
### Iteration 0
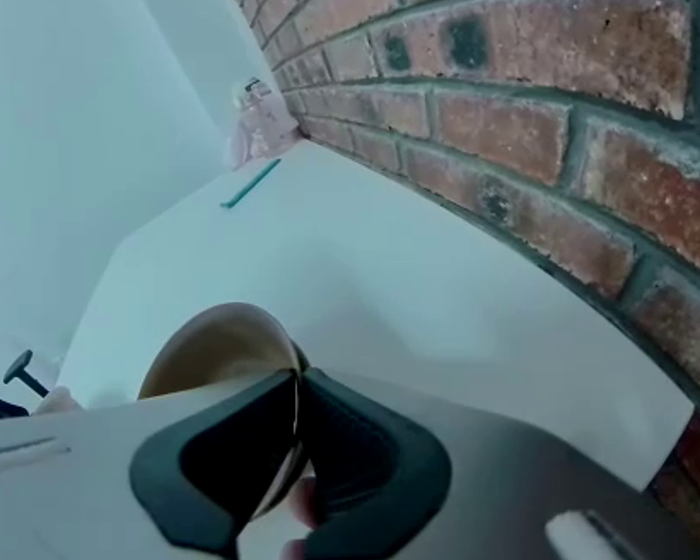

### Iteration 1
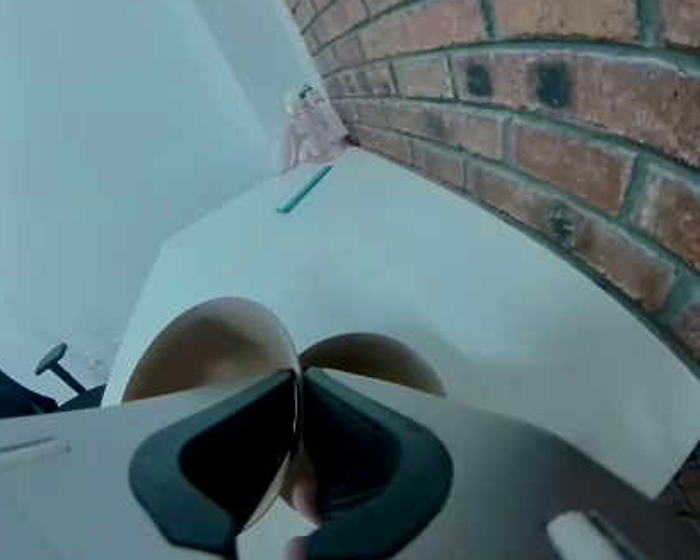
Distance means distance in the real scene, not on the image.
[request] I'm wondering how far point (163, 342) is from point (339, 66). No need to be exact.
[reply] approx. 55 cm
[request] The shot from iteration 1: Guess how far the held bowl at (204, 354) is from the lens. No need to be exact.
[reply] approx. 14 cm
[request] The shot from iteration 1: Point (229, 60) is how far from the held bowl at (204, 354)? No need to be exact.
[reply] approx. 68 cm
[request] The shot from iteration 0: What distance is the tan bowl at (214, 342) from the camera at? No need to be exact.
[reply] approx. 14 cm
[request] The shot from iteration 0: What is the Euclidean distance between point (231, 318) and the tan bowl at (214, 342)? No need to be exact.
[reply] approx. 2 cm
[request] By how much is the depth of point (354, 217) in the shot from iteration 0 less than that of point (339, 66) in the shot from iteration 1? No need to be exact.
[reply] 12 cm
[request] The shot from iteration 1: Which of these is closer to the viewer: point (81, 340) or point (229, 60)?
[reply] point (229, 60)
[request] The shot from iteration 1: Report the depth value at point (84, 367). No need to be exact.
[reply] approx. 99 cm
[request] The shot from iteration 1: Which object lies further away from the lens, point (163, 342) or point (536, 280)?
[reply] point (536, 280)
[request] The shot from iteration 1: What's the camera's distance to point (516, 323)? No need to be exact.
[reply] approx. 20 cm
